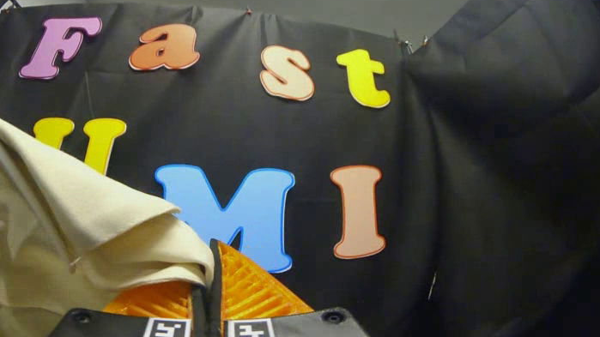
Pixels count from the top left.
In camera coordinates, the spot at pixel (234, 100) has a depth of 72 cm.
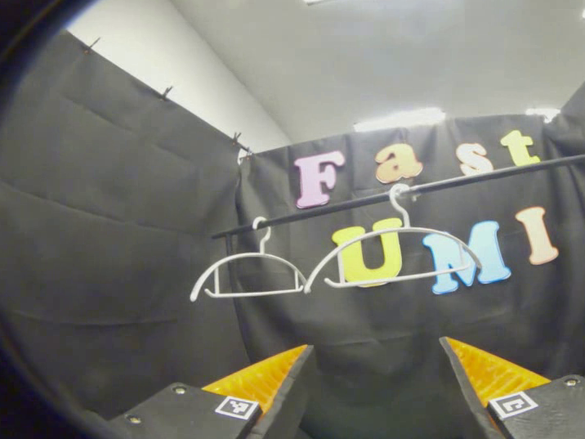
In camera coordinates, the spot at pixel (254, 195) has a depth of 147 cm.
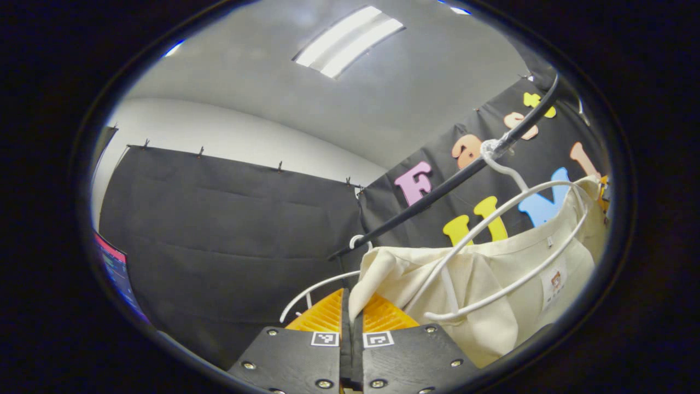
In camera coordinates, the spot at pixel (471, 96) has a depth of 165 cm.
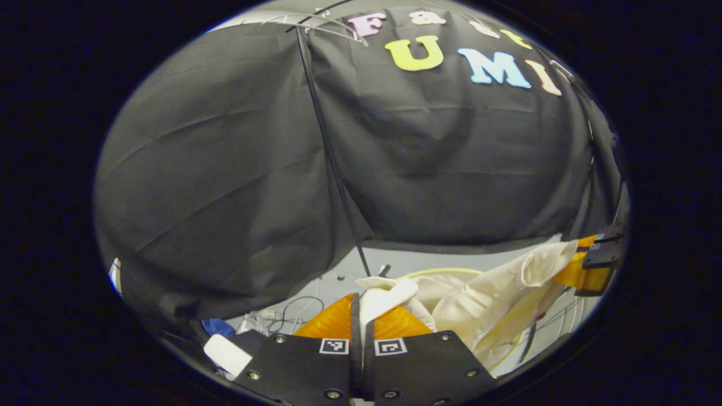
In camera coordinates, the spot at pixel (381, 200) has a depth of 99 cm.
